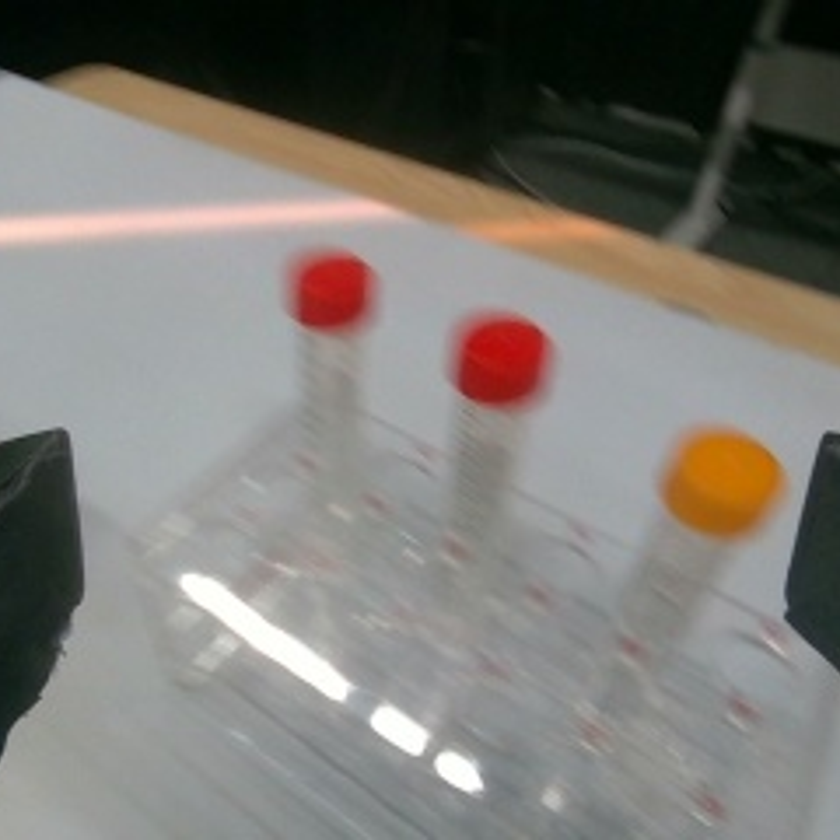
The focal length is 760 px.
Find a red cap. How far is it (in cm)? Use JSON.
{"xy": [502, 341], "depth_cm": 16.3}
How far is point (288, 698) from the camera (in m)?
0.23
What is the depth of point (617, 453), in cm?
31.6
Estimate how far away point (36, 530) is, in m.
0.07
